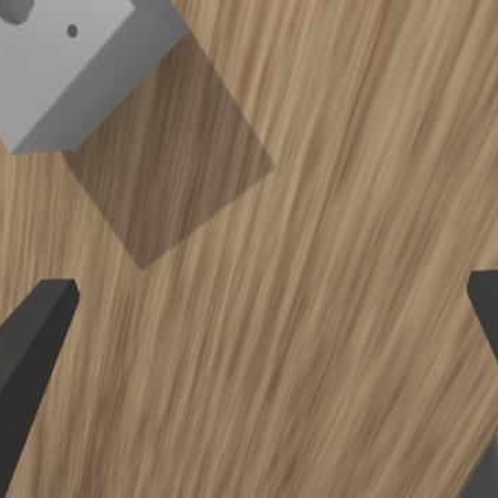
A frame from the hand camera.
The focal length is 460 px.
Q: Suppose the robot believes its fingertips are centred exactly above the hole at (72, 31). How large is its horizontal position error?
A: 0.10 metres
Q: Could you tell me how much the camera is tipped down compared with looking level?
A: 64 deg
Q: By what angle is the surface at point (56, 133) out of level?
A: 90 deg
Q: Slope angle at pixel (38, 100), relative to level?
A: 0 deg
